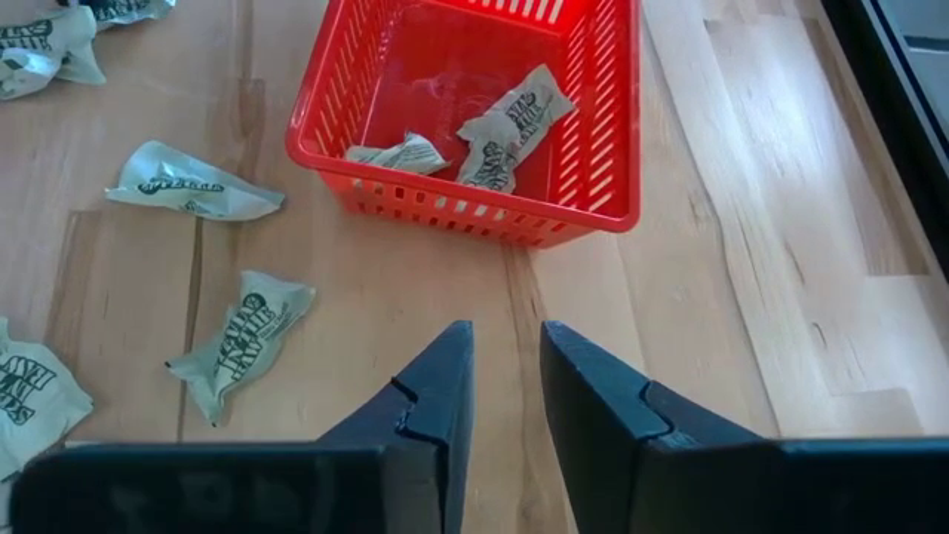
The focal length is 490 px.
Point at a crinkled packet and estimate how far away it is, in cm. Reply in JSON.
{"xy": [235, 356], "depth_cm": 16.6}
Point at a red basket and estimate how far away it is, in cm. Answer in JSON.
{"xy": [420, 60], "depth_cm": 23.1}
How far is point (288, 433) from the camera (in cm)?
16.6
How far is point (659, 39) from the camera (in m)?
0.27
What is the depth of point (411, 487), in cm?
3.8
